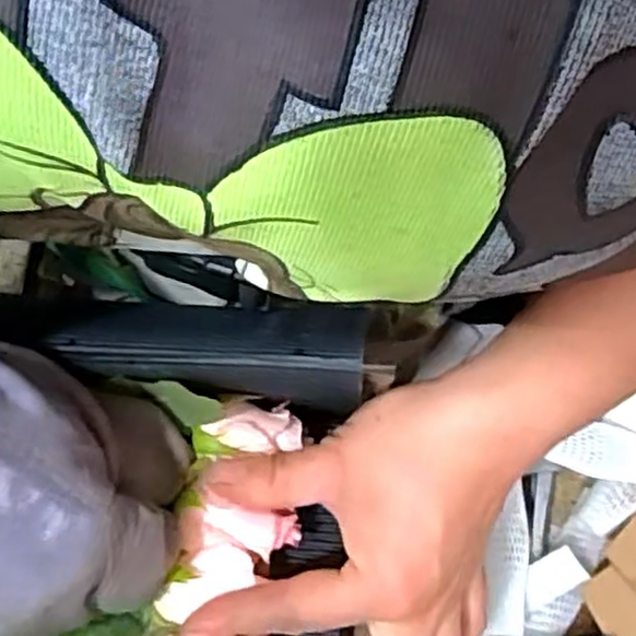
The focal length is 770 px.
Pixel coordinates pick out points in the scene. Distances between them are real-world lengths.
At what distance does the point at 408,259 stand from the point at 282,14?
2.64 inches

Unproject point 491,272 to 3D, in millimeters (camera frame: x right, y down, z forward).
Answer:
(42, -11, 184)

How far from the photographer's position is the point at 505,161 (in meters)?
0.146

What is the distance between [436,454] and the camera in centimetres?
27.4

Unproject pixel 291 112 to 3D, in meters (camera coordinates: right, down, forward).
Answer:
(-0.005, -0.039, 0.144)

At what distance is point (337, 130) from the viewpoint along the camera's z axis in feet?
0.471

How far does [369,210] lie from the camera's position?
0.537 ft

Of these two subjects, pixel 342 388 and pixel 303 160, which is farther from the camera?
pixel 342 388

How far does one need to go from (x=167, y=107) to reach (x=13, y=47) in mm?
30

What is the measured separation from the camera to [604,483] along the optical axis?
1.358 ft

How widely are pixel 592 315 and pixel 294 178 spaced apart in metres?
0.148

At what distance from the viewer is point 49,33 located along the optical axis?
140mm

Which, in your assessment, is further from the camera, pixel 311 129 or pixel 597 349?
pixel 597 349

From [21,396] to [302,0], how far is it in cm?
16.9

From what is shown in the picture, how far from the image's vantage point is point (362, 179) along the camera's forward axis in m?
0.155

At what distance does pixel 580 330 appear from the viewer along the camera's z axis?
263 mm

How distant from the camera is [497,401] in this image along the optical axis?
271 mm

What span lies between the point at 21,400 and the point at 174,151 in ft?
0.411

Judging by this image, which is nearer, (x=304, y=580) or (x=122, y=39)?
(x=122, y=39)

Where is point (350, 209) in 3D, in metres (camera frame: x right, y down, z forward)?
(0.007, -0.024, 0.164)

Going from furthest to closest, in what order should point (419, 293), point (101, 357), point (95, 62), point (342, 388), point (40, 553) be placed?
1. point (342, 388)
2. point (101, 357)
3. point (40, 553)
4. point (419, 293)
5. point (95, 62)

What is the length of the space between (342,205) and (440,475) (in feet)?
0.458

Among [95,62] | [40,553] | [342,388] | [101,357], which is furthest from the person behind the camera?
[342,388]
